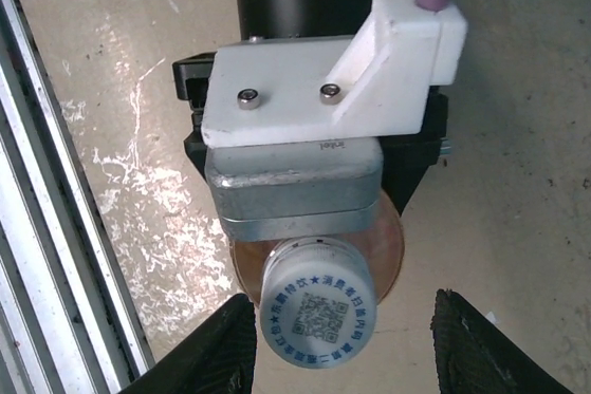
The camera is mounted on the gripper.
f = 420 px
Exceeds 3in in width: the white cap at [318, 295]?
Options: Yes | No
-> No
